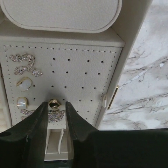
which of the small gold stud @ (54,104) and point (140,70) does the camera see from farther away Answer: point (140,70)
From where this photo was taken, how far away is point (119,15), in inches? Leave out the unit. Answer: 4.9
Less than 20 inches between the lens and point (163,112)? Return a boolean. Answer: True
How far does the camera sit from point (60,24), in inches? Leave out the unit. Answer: 3.7
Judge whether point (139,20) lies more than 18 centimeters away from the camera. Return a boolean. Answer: False
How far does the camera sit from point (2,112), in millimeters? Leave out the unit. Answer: 150
